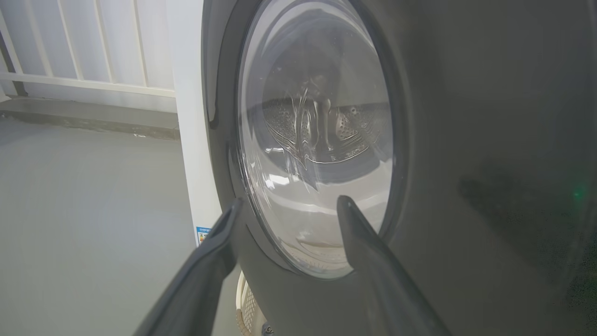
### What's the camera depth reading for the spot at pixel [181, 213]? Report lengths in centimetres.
about 79.4 centimetres

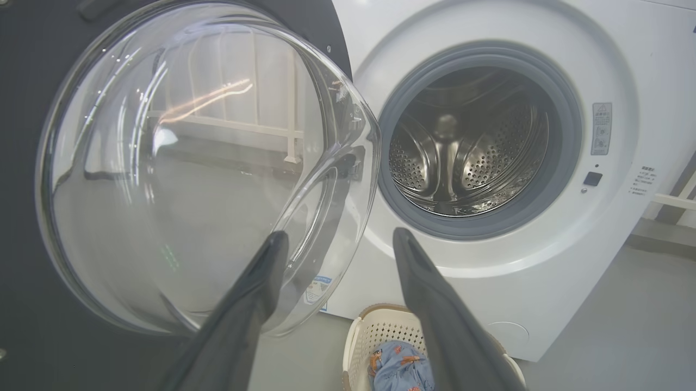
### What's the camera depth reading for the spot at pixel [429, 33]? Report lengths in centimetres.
about 38.0 centimetres

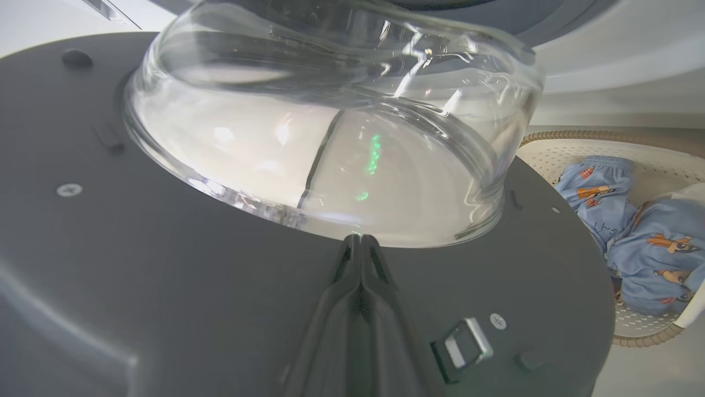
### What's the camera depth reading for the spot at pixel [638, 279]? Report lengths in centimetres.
about 33.9 centimetres

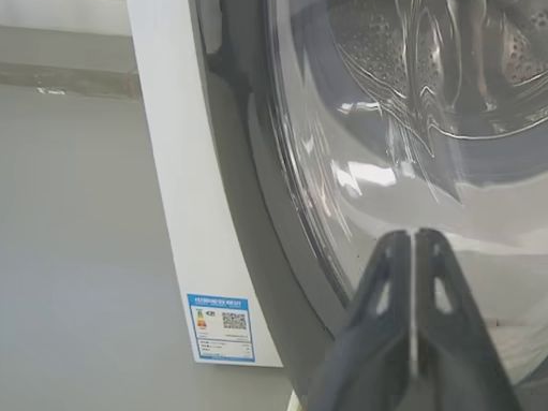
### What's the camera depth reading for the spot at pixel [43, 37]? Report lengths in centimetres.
about 152.9 centimetres

